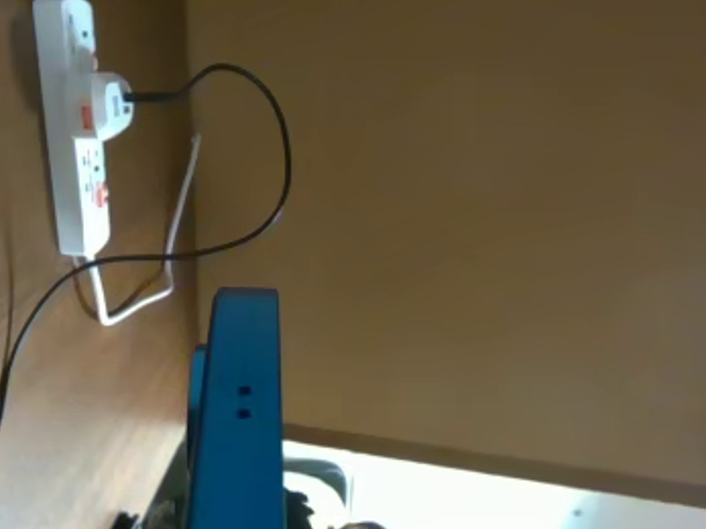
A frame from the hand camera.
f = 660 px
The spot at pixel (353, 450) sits 1001 mm from the camera.
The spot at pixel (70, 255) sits 538 mm from the camera.
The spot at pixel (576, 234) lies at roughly 884 mm from the camera.
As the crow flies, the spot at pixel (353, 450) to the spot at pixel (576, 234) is 437 mm.
